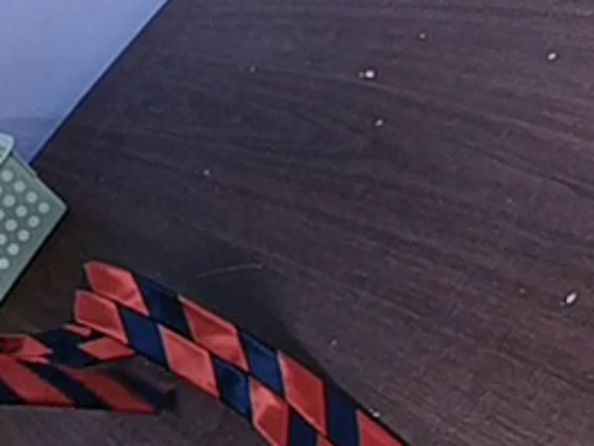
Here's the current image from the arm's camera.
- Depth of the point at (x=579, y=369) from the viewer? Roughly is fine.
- around 34 cm
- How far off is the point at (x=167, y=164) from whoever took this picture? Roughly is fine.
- around 62 cm
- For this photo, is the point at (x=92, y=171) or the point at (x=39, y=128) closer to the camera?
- the point at (x=92, y=171)
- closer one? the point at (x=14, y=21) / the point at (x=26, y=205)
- the point at (x=26, y=205)
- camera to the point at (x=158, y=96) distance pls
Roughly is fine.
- around 70 cm
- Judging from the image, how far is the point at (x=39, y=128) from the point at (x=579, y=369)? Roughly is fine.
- around 66 cm
